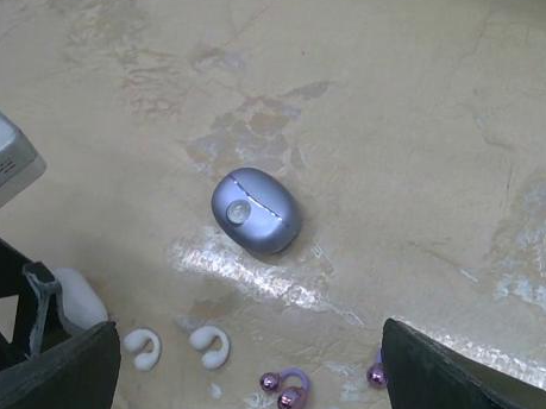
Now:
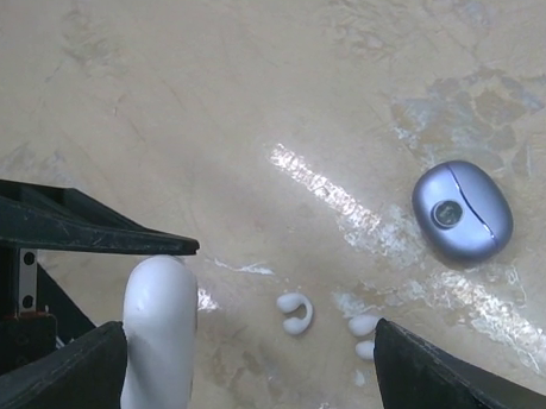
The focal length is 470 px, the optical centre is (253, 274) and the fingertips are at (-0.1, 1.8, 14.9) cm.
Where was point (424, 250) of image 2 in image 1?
[241, 254]
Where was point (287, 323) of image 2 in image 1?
[138, 361]
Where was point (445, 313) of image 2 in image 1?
[272, 302]
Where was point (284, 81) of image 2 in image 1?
[99, 156]
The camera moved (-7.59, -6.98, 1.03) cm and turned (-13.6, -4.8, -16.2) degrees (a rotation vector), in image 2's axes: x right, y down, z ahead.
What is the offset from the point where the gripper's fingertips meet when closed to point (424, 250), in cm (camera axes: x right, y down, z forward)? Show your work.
Same point in image 1: (241, 254)
Lens distortion: small
With the camera's turn undone = (241, 254) rotated by (13.6, 4.8, 16.2) degrees = (303, 143)
Parallax in x = 303 − 424 = -121 px
Pixels from centre = 303 − 253 = 50 px
Depth = (focal length × move right − pixels from centre × move ahead) / parallax = (470 × (-7.59) − 50 × 1.03) / (-121) = (-3567.3 − 51.5) / (-121) = -3618.8 / (-121) = 29.9 cm
Right of the camera = (x − centre x) × depth / focal length = (424 − 253) × 29.9 / 470 = 10.9 cm
Down from the camera = (y − centre y) × depth / focal length = (250 − 274) × 29.9 / 470 = -1.5 cm
From the fingertips = (right, down, depth) − fingertips = (10.9, -1.5, 29.9) − (-0.1, 1.8, 14.9) = (11.0, -3.3, 15.0) cm
Between the fingers? no
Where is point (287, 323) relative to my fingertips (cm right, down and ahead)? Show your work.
Same point in image 1: (138, 361)
Lens distortion: small
With the camera's turn undone = (138, 361) rotated by (13.6, 4.8, 16.2) degrees = (176, 220)
Parallax in x = 176 − 287 = -111 px
Pixels from centre = 176 − 253 = -77 px
Depth = (focal length × move right − pixels from centre × move ahead) / parallax = (470 × (-7.59) − (-77) × 1.03) / (-111) = (-3567.3 − (-79.31)) / (-111) = -3487.99 / (-111) = 31.4 cm
Right of the camera = (x − centre x) × depth / focal length = (287 − 253) × 31.4 / 470 = 2.3 cm
Down from the camera = (y − centre y) × depth / focal length = (323 − 274) × 31.4 / 470 = 3.3 cm
From the fingertips = (right, down, depth) − fingertips = (2.3, 3.3, 31.4) − (-0.1, 1.8, 14.9) = (2.4, 1.5, 16.5) cm
Between the fingers? no
